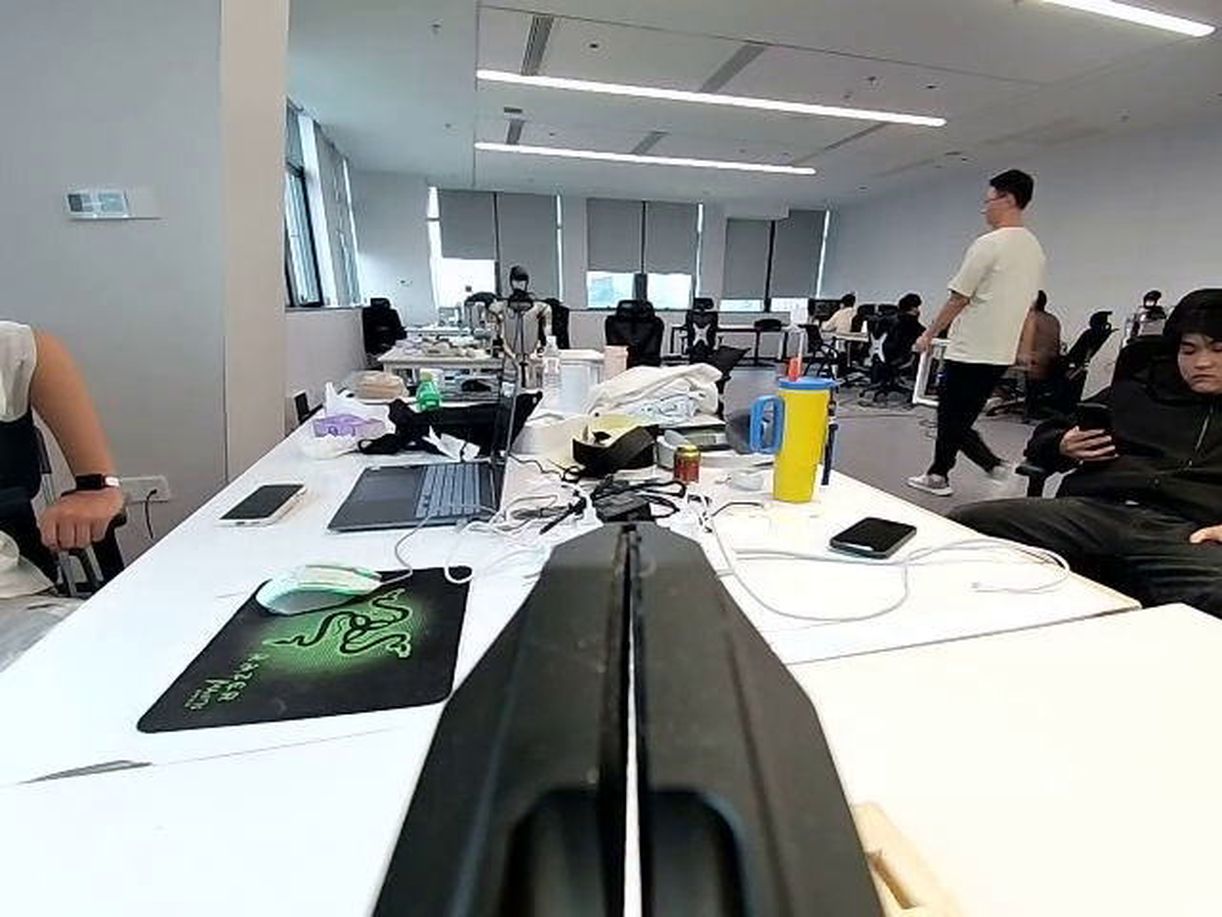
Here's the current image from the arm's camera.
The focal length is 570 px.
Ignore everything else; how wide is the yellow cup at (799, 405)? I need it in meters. Roughly 0.125 meters
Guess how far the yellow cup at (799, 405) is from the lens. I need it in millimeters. Roughly 938 millimeters
